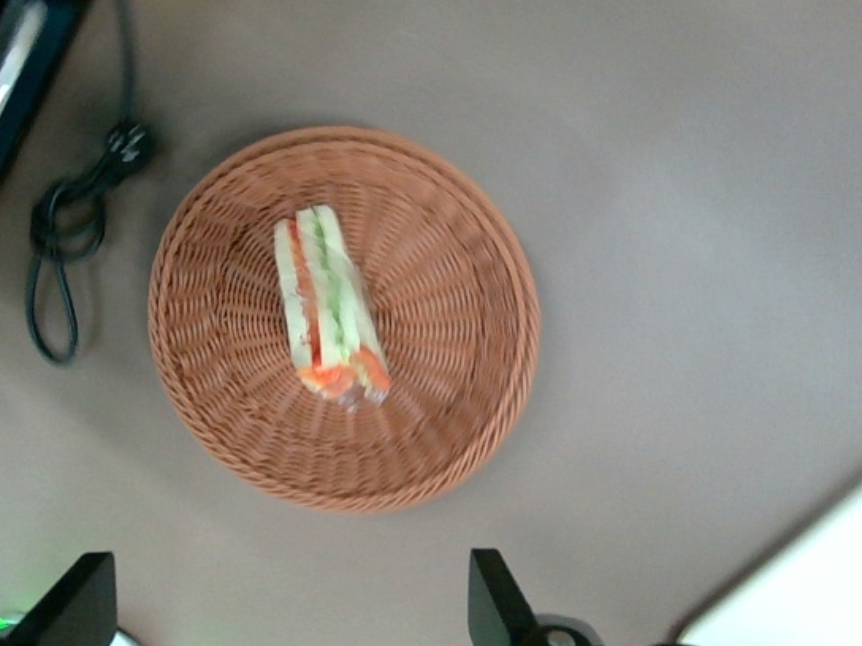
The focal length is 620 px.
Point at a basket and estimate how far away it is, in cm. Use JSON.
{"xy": [485, 393], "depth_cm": 47.1}
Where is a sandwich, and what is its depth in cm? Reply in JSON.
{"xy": [331, 307], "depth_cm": 40.0}
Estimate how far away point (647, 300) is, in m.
0.469
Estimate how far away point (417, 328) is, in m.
0.481
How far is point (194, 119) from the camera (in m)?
0.484
